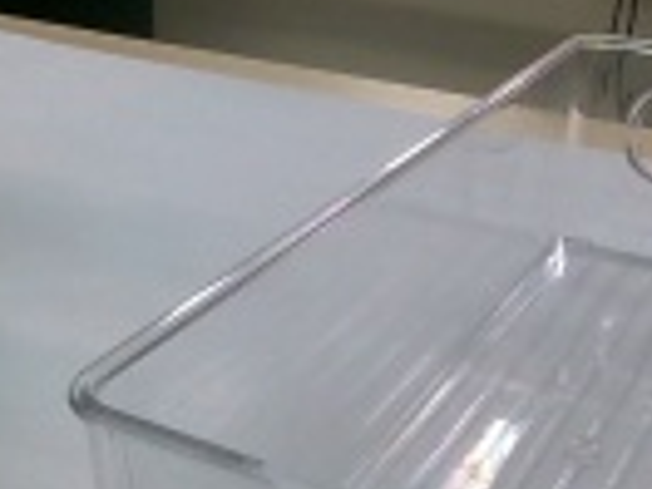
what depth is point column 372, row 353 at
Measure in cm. It's about 25.6 cm away.
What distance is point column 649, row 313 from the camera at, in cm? Close to 33.2 cm.
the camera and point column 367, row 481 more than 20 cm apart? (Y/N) Y
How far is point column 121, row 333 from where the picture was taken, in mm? 322 mm.
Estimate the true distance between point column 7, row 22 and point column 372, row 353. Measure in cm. It's about 58.7 cm.
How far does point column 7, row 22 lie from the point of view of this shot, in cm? The depth is 76.1 cm.
